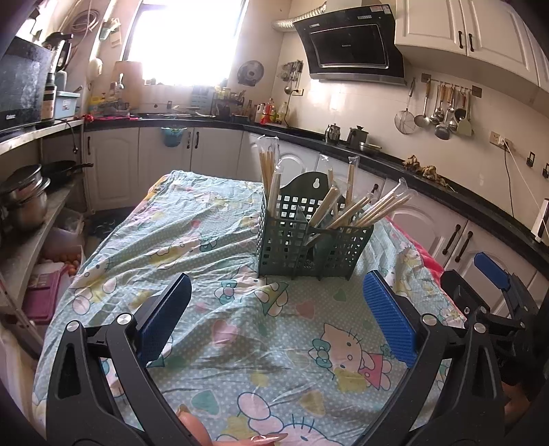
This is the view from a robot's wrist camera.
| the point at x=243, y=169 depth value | 167.6 cm |
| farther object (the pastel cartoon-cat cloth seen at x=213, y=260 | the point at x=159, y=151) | The point at x=159, y=151 |
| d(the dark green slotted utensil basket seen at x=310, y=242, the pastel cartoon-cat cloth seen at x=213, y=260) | 16.3 cm |
